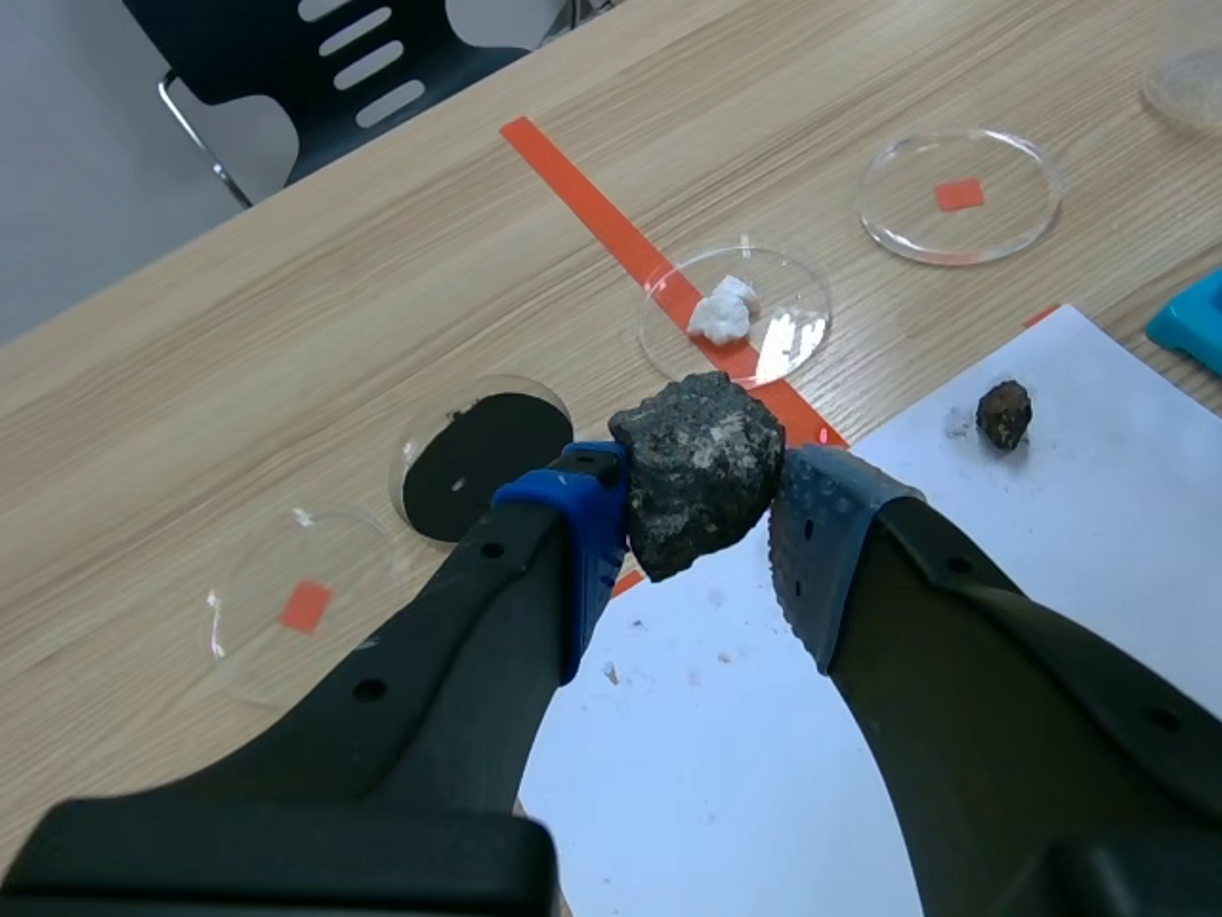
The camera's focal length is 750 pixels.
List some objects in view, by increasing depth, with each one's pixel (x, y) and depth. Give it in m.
1. blue plastic object: [594, 511]; 0.115 m
2. white paper sheet: [697, 761]; 0.257 m
3. small brown rock: [1005, 413]; 0.282 m
4. clear petri dish: [306, 589]; 0.329 m
5. white rock: [722, 319]; 0.342 m
6. clear petri dish: [447, 465]; 0.343 m
7. clear petri dish: [791, 325]; 0.347 m
8. white rock: [734, 285]; 0.351 m
9. clear petri dish: [980, 195]; 0.365 m
10. black chair: [296, 54]; 0.911 m

